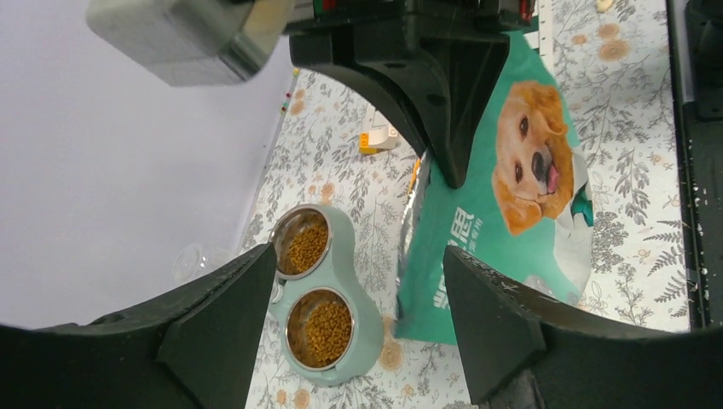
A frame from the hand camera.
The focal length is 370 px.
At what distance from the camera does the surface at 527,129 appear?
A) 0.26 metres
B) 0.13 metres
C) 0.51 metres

A)

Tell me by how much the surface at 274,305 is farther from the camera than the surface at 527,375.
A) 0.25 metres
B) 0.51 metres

B)

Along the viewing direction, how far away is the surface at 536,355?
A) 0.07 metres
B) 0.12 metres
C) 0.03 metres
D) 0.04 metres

A)

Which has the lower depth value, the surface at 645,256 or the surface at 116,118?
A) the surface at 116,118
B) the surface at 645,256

B)

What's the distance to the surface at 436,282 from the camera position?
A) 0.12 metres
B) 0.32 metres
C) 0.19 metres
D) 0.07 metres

C)

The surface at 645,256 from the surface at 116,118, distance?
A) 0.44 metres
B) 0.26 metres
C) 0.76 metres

C)

